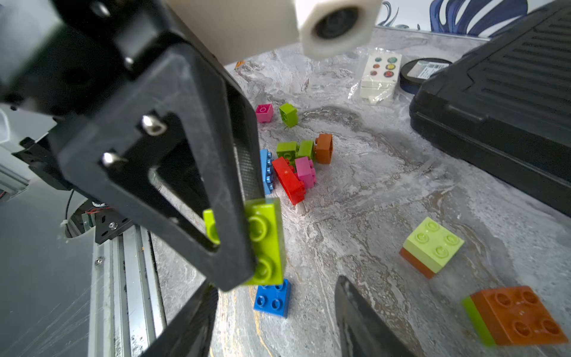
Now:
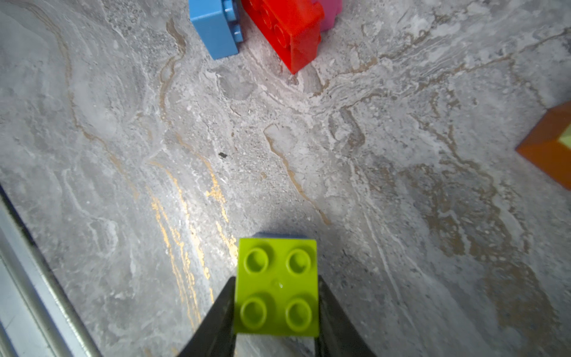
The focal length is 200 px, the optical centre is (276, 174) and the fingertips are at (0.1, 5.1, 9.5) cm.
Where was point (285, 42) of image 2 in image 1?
[289, 192]
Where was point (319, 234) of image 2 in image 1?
[295, 285]
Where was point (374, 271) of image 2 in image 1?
[321, 311]
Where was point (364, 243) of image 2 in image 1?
[317, 294]
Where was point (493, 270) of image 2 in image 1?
[387, 320]
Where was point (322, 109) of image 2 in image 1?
[304, 222]
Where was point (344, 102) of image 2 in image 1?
[315, 220]
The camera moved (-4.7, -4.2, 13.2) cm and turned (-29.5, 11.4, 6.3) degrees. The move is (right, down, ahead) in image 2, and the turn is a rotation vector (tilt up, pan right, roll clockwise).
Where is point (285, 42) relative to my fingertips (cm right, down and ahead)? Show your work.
Same point in image 1: (289, 192)
Lens distortion: small
Corrected for the turn = (289, 192) rotated by (29.5, -11.4, -6.3) degrees = (243, 84)
Shift in x = 243 - 285 = -42 px
Pixels from centre = 243 - 276 = -33 px
Depth = (focal length * move right - pixels from centre * move ahead) / shift = (200 * (-4.7) - (-33) * 13.2) / (-42) = (-940 - (-435.6)) / (-42) = -504.4 / (-42) = 12.0 cm
Right of the camera ~ 0.6 cm
Down from the camera ~ -7.4 cm
Offset = (right, down, depth) - fingertips = (0.6, -7.4, 12.0) - (0.1, 5.1, 9.5) = (0.5, -12.5, 2.5) cm
Between the fingers? no
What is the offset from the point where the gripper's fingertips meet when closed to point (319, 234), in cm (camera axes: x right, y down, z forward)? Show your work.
Same point in image 1: (295, 285)
Lens distortion: small, but non-square pixels can throw off triangulation
Depth ~ 11.7 cm
Right of the camera ~ 2.5 cm
Down from the camera ~ 3.3 cm
Offset = (right, down, depth) - fingertips = (2.5, 3.3, 11.7) - (0.1, 5.1, 9.5) = (2.4, -1.8, 2.2) cm
Between the fingers? no
